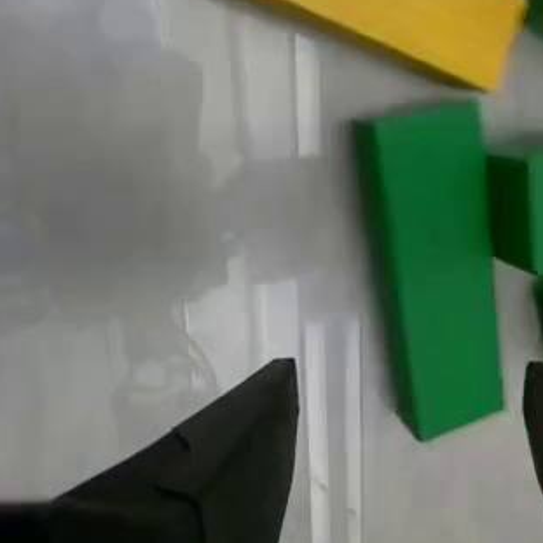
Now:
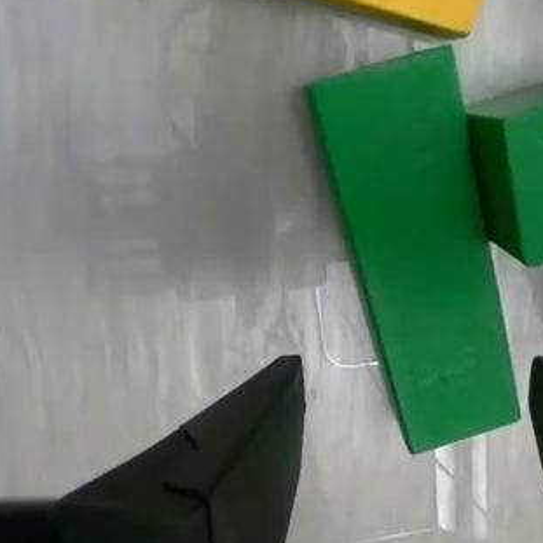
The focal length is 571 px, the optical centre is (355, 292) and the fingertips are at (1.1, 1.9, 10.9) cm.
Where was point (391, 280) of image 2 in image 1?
[419, 285]
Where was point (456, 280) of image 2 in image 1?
[467, 287]
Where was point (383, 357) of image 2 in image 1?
[401, 352]
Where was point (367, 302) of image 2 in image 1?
[392, 304]
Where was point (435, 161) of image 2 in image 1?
[461, 190]
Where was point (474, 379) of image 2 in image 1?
[472, 374]
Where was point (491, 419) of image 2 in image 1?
[481, 409]
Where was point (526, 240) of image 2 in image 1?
[538, 253]
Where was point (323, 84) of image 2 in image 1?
[378, 119]
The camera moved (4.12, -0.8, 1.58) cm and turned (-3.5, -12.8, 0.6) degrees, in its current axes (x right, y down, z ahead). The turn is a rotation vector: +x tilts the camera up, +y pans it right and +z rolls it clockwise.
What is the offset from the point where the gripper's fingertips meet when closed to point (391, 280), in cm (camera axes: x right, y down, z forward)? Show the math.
In image 1: (419, 285)
Lens distortion: small
Corrected for the turn = (419, 285) rotated by (3.5, 12.8, -0.6) degrees = (554, 247)
Disparity in x = 554 − 391 = 163 px
Pixels from centre = 554 − 355 = 199 px
Depth = (focal length × move right − pixels from centre × move ahead) / disparity = (571 × 4.12 − 199 × 1.58) / 163 = (2352.52 − 314.42) / 163 = 2038.1 / 163 = 12.5 cm
Right of the camera = (x − centre x) × depth / focal length = (391 − 355) × 12.5 / 571 = 0.8 cm
Down from the camera = (y − centre y) × depth / focal length = (280 − 292) × 12.5 / 571 = -0.3 cm
From the fingertips = (right, down, depth) − fingertips = (0.8, -0.3, 12.5) − (1.1, 1.9, 10.9) = (-0.3, -2.2, 1.6) cm
Between the fingers? no
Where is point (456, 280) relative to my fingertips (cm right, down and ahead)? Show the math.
In image 1: (467, 287)
Lens distortion: small
Corrected for the turn = (467, 287) rotated by (3.5, 12.8, -0.6) degrees = (608, 248)
Disparity in x = 608 − 456 = 152 px
Pixels from centre = 608 − 355 = 253 px
Depth = (focal length × move right − pixels from centre × move ahead) / disparity = (571 × 4.12 − 253 × 1.58) / 152 = (2352.52 − 399.74) / 152 = 1952.78 / 152 = 12.8 cm
Right of the camera = (x − centre x) × depth / focal length = (456 − 355) × 12.8 / 571 = 2.3 cm
Down from the camera = (y − centre y) × depth / focal length = (280 − 292) × 12.8 / 571 = -0.3 cm
From the fingertips = (right, down, depth) − fingertips = (2.3, -0.3, 12.8) − (1.1, 1.9, 10.9) = (1.2, -2.2, 1.9) cm
Between the fingers? no
